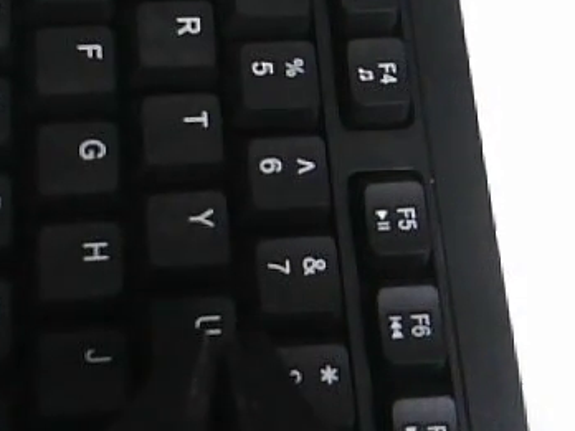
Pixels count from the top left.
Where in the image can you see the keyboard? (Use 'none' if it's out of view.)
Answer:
(78, 154)
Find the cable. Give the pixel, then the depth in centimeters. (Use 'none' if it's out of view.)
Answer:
none
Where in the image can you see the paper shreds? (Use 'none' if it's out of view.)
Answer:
none
